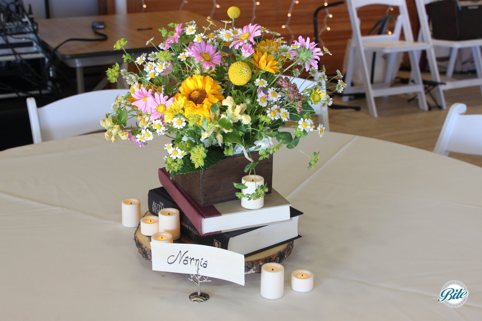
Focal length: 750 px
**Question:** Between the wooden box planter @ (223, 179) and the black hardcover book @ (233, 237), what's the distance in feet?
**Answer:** Approximately 0.3 ft.

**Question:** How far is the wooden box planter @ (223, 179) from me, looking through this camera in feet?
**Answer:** Approximately 4.0 ft.

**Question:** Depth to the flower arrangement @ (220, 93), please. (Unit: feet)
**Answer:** Approximately 3.7 ft.

